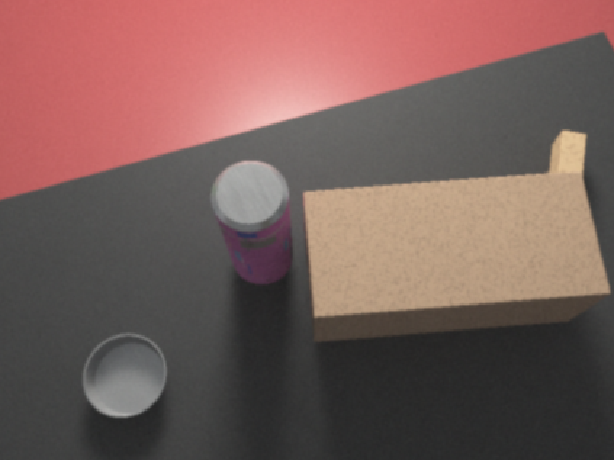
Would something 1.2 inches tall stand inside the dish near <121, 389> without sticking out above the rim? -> no
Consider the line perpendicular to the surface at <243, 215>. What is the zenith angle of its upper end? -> 2°
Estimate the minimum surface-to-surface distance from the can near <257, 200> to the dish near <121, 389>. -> 3.5 inches
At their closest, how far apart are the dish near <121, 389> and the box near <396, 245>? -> 4.7 inches
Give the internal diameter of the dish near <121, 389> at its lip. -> 2.5 inches
